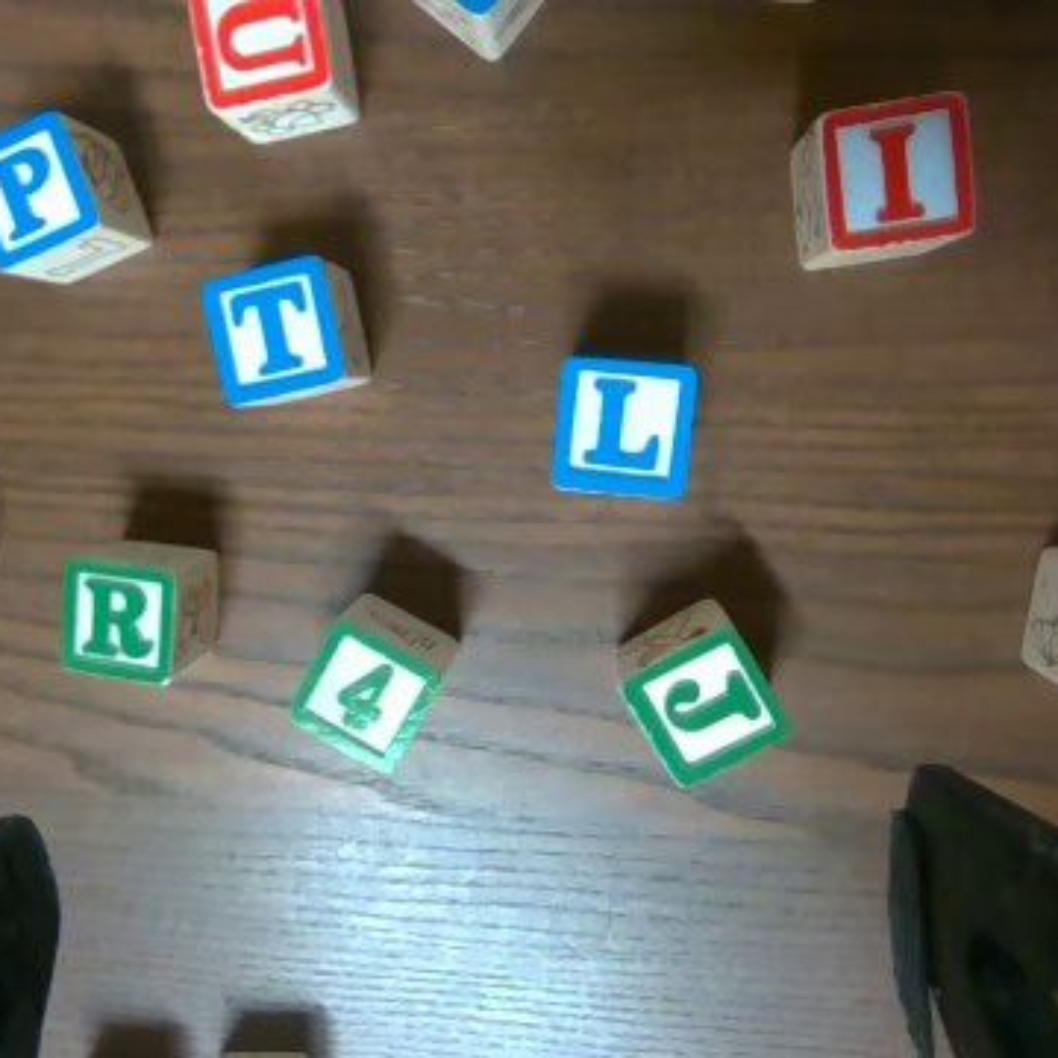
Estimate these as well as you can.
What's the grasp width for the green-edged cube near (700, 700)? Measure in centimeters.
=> 3.0 cm
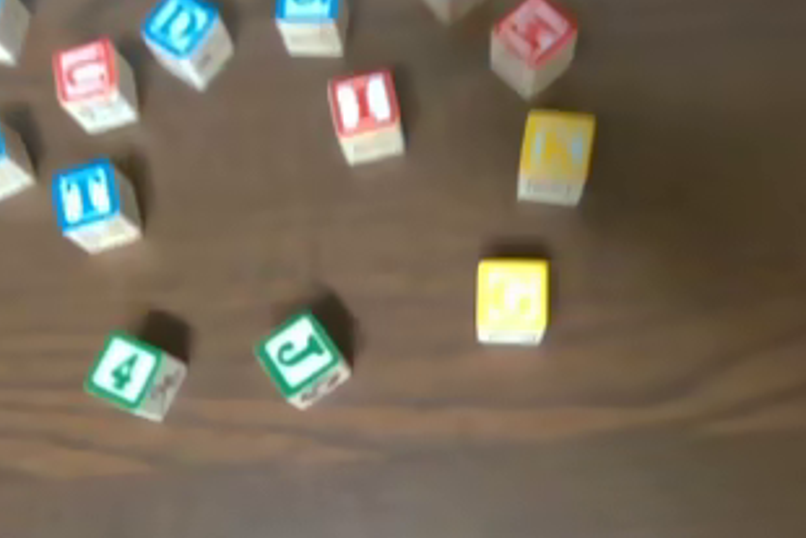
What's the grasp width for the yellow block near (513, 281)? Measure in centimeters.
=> 2.9 cm
